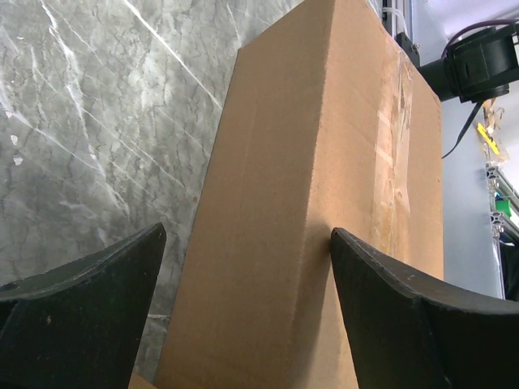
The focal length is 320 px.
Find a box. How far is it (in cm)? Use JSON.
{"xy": [328, 142], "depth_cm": 16.2}
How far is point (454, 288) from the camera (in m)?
0.08
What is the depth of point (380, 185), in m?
0.19
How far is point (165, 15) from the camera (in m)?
0.23
